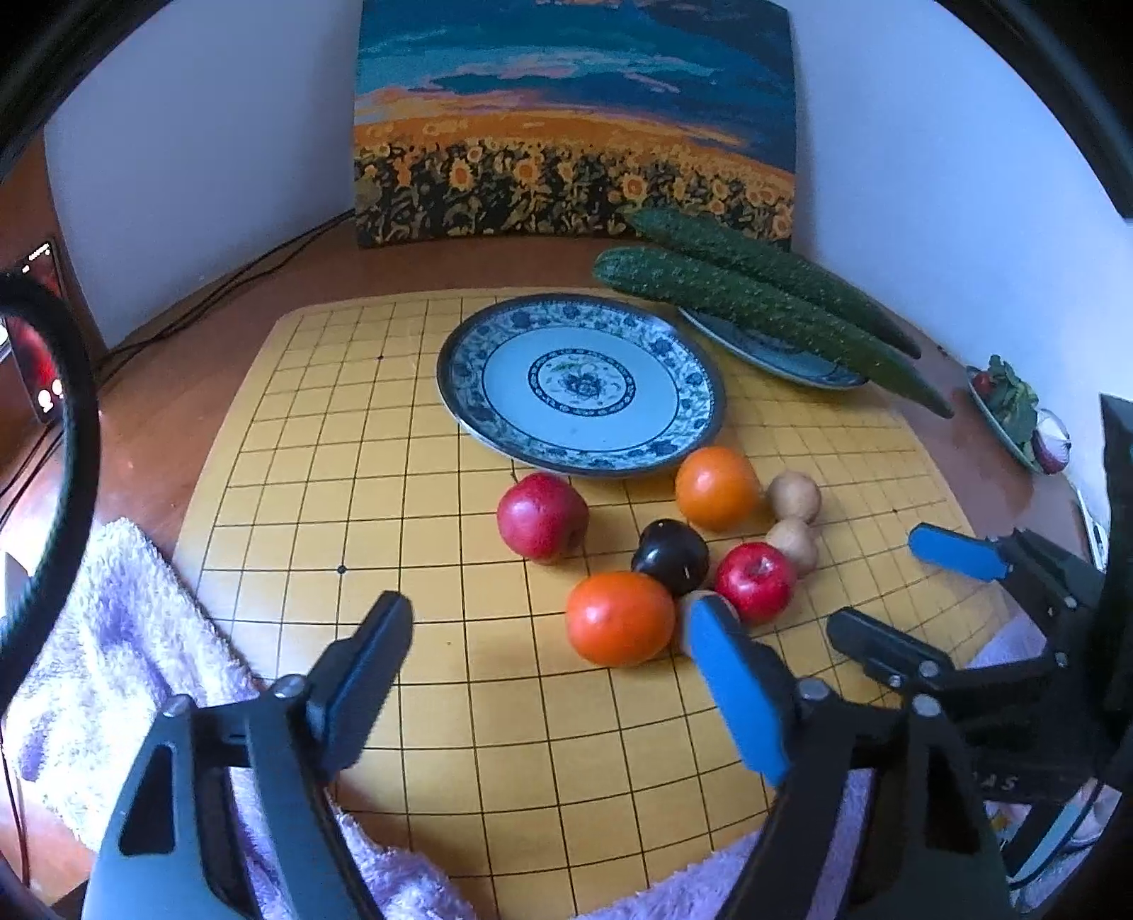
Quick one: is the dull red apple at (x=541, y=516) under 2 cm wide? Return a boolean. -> false
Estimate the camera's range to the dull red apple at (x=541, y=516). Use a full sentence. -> The z-distance from the camera to the dull red apple at (x=541, y=516) is 14.3 cm.
